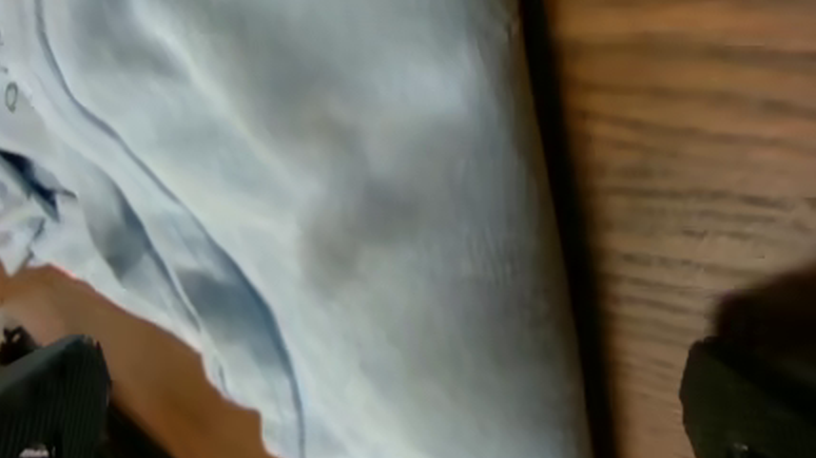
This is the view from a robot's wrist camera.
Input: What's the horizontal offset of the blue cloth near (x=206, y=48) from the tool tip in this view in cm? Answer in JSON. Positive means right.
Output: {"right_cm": -4}
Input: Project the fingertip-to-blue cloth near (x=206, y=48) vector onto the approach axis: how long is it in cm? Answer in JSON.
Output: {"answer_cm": 5}
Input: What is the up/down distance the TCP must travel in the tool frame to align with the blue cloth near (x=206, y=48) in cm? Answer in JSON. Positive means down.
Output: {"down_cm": -4}
